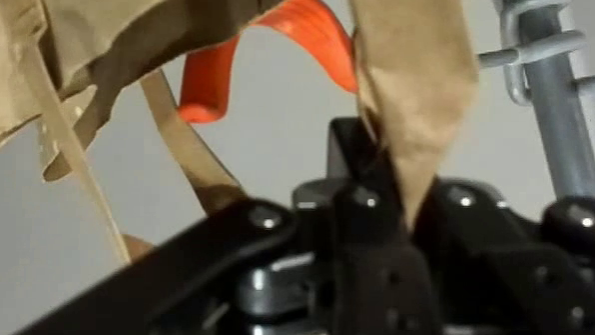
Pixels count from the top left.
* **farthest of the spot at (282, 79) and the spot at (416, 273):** The spot at (282, 79).
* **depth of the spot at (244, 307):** 0.123 m.
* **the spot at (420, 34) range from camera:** 0.125 m.
